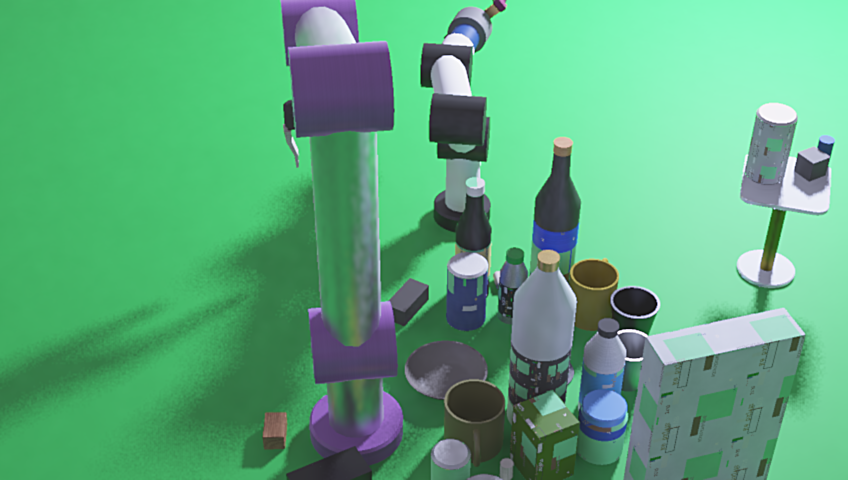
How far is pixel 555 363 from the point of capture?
1717 mm

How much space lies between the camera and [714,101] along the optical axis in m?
2.554

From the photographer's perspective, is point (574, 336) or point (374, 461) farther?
point (574, 336)

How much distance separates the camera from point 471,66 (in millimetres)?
2166

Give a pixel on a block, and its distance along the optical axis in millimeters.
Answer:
(409, 301), 1996 millimeters

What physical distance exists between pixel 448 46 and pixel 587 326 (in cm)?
56.0

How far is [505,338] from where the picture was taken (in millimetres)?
1973

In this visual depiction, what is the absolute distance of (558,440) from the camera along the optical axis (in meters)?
1.675

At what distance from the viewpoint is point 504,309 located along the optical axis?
1.985 m

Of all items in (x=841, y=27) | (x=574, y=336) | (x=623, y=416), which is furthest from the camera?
(x=841, y=27)

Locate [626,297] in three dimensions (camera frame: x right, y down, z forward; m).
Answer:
(0.332, 0.094, 1.966)

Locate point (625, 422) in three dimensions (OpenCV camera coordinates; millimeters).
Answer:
(290, 263, 1724)

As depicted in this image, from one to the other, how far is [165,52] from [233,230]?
2.290 ft

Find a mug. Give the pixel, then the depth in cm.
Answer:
(475, 408), 181.4 cm

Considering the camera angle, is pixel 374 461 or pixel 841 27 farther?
pixel 841 27

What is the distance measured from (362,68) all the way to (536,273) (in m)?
0.438

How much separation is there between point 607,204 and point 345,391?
78.1cm

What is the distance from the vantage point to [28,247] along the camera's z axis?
2.159m

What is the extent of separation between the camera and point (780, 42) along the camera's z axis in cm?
275.6
